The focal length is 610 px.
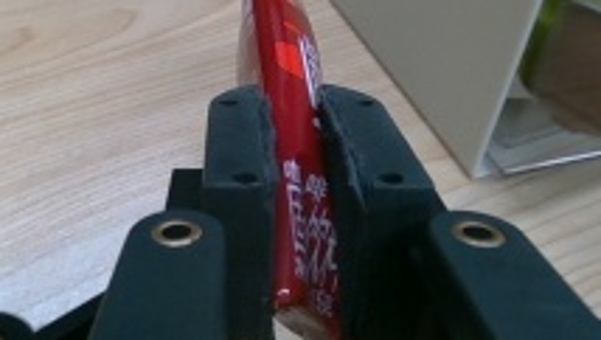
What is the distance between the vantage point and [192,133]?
0.213m

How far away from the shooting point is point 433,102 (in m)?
0.237

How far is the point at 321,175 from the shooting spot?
9.5 cm

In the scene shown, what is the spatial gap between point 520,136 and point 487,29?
4.8 cm

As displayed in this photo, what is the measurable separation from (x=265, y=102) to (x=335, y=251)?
0.030m

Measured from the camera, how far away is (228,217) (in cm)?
7.7

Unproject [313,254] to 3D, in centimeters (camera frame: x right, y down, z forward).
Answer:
(0.2, 1.2, 8.9)

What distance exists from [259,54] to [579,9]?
0.124m

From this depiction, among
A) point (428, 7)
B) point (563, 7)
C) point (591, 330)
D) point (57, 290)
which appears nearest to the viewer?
point (591, 330)

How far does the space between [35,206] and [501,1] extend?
160mm

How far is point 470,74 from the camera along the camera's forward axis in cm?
21.7

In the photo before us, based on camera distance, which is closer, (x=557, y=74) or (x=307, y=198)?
(x=307, y=198)

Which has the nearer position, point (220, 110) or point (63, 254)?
point (220, 110)

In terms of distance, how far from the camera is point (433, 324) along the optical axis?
7.6 centimetres

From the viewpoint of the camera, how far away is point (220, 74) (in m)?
0.233

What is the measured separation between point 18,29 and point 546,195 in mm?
208

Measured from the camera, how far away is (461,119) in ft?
0.746

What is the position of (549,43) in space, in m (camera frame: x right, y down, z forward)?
(0.080, -0.041, 0.204)

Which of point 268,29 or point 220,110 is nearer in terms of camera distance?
point 220,110

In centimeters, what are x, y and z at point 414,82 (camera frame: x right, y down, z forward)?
(4.4, -3.5, 24.4)

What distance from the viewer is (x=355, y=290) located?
0.266 feet

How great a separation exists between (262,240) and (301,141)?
0.078 feet

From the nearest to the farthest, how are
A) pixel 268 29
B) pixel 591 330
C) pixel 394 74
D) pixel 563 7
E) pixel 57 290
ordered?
pixel 591 330 < pixel 268 29 < pixel 57 290 < pixel 563 7 < pixel 394 74
